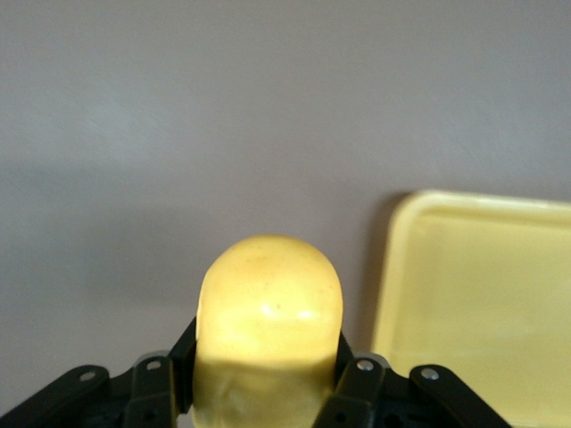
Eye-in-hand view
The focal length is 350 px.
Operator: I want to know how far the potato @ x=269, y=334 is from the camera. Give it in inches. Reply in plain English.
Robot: 4.6 in, roughly.
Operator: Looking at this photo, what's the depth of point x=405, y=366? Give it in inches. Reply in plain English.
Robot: About 13.6 in.
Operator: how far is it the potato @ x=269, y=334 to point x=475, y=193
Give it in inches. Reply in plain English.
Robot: About 11.1 in apart.
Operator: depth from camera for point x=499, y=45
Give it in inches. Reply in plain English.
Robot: About 12.0 in from the camera.
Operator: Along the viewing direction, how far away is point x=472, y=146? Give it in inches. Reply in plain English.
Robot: Somewhere near 12.4 in.
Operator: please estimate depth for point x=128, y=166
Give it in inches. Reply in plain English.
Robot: 12.8 in or so.
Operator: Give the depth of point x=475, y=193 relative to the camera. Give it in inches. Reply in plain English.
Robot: It's 12.7 in away.
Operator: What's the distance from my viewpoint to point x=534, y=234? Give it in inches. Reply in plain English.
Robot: 13.1 in or so.
